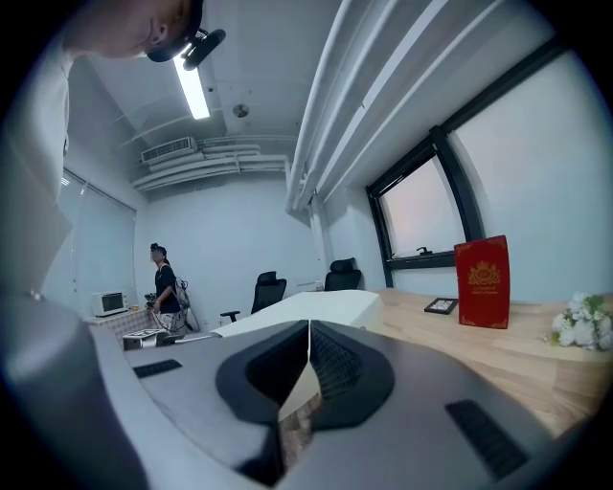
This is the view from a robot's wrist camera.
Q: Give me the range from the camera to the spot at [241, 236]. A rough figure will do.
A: 2.2 m
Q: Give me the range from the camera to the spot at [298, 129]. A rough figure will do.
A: 2.1 m
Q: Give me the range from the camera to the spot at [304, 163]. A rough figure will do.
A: 1.3 m
